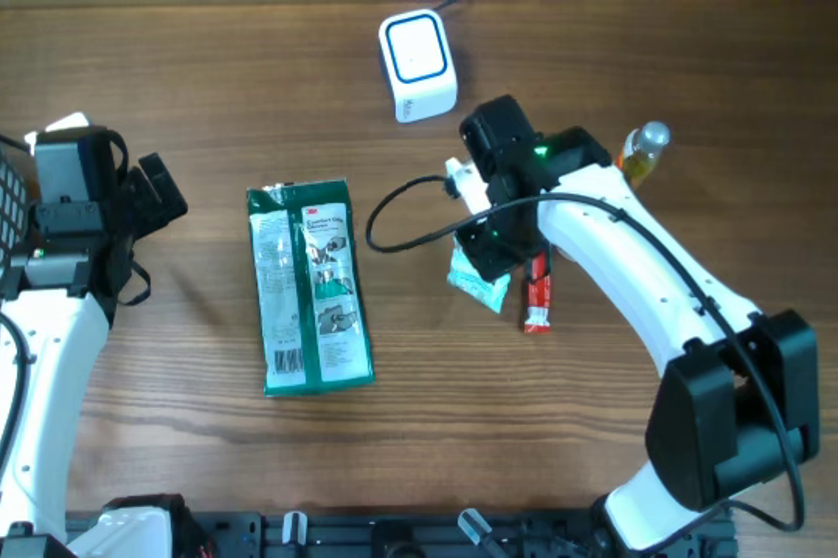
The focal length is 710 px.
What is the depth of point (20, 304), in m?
0.50
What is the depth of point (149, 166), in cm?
71.4
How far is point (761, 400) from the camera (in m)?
0.47
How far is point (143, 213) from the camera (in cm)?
70.3
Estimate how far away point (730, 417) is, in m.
0.44
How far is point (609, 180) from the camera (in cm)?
54.6
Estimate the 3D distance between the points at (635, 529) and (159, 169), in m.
0.57
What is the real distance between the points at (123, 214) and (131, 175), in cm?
5.5
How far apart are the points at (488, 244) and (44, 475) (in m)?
0.48
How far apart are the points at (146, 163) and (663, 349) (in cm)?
50.8
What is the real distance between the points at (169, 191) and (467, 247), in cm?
31.3
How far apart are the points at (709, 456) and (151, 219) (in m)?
0.53
